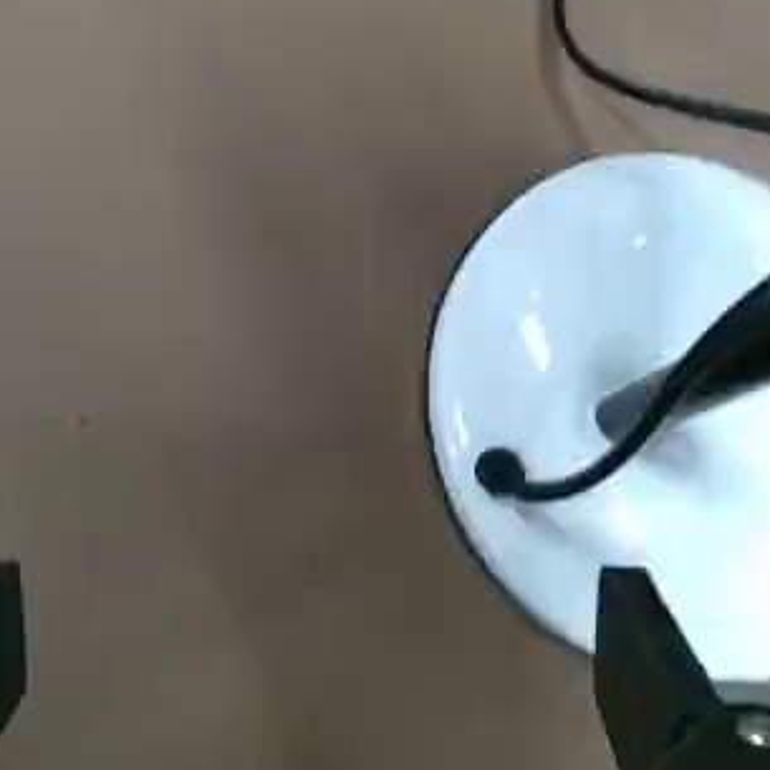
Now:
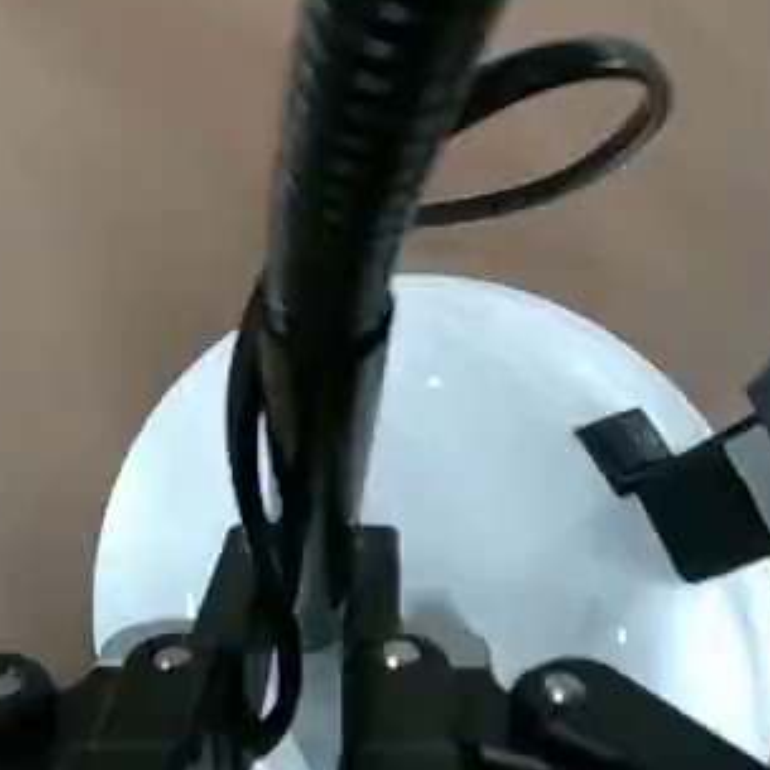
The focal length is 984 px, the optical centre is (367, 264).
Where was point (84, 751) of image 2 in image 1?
on the gripper
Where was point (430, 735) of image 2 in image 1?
on the gripper
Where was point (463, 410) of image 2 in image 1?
[713, 250]
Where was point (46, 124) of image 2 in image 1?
out of view
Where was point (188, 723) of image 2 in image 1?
on the gripper
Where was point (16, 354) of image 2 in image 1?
[345, 172]
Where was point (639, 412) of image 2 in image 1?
out of view
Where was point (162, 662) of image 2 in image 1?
on the gripper
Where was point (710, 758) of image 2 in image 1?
on the gripper
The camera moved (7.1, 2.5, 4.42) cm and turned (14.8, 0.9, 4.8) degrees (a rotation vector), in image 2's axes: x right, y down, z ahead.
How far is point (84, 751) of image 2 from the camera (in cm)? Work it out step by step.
In image 1: it moves with the camera, so can't triangulate
Depth by eye ≈ 8.6 cm
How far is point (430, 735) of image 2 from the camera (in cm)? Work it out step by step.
In image 1: it moves with the camera, so can't triangulate
Depth by eye ≈ 9.1 cm
